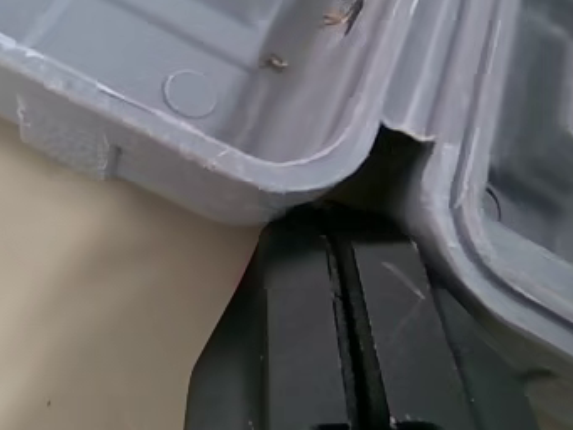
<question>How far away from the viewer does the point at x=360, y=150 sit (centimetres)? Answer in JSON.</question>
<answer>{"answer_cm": 7.7}</answer>
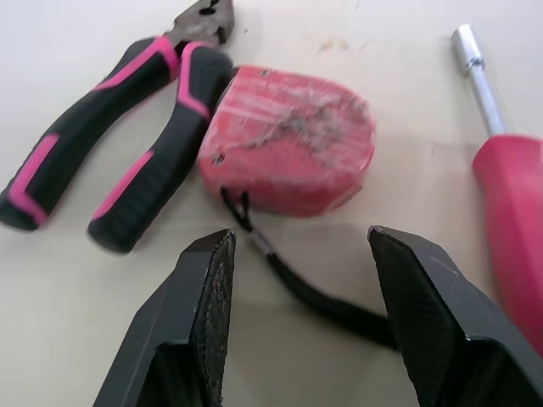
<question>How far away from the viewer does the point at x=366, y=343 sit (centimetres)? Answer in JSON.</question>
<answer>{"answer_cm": 8.8}</answer>
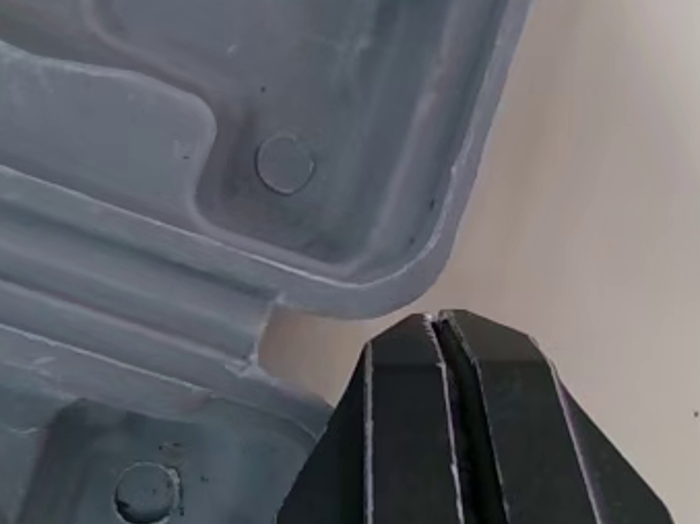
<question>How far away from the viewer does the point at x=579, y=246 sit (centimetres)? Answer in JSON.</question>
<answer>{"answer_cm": 12.4}</answer>
